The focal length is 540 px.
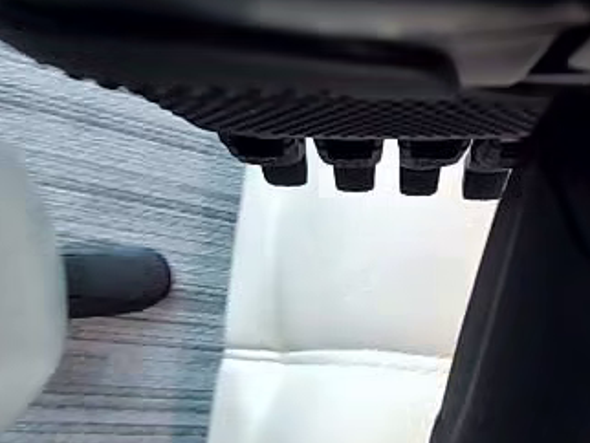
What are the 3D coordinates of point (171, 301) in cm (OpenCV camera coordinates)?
(-12.6, 8.4, 60.1)

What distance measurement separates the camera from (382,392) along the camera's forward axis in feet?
0.84

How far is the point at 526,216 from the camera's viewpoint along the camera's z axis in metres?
0.06

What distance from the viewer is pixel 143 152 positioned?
2.021 ft

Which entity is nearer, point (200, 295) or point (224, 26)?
point (224, 26)

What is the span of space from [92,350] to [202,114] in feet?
1.78

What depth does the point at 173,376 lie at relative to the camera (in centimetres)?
59.1

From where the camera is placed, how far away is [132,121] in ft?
2.02

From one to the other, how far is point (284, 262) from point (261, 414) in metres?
0.09

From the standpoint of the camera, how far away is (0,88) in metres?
0.59

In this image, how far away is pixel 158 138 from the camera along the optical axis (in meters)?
0.62

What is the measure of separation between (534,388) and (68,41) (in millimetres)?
57

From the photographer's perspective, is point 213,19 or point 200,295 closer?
point 213,19

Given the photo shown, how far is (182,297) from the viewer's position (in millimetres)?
605

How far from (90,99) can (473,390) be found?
60.8cm

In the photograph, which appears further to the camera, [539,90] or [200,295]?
[200,295]

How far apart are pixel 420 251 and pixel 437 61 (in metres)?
0.23

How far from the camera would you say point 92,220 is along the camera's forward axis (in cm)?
59.1

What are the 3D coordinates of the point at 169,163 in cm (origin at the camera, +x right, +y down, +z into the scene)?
(-12.9, -6.0, 62.2)

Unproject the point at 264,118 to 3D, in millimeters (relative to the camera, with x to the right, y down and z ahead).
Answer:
(-4, -15, 81)

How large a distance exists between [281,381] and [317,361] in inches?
1.06
